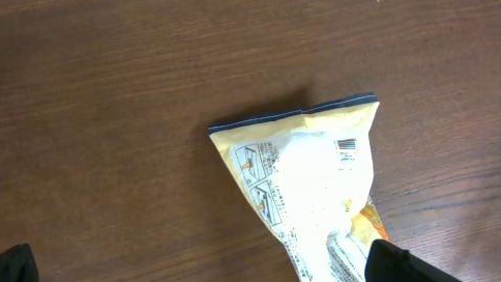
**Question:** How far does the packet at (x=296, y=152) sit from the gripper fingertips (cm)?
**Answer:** 17.0 cm

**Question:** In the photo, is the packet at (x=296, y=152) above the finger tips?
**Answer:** yes

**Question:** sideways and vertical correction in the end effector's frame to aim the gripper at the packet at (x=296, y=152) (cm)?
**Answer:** right by 6.9 cm; down by 4.5 cm

